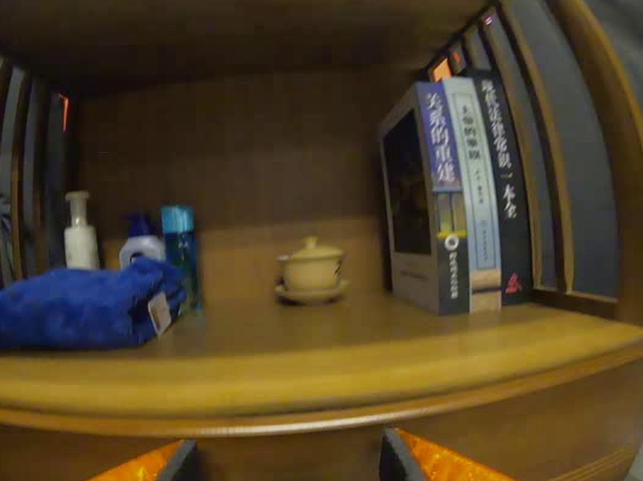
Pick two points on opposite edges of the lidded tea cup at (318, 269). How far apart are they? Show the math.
Physical size ≈ 7.1 cm
Edges: (279, 272), (341, 268)
Size in pixels = sqrt((341 - 279)^2 + (272 - 268)^2) = 62 px
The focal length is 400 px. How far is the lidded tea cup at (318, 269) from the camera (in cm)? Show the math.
Depth = focal length * physical size / size in pixels = 400 * 7.1 / 62 = 45.8 cm
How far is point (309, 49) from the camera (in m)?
0.443
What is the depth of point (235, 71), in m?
0.496
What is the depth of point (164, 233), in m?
0.470
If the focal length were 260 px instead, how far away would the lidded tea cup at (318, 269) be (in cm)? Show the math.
Depth = focal length * physical size / size in pixels = 260 * 7.1 / 62 = 29.8 cm
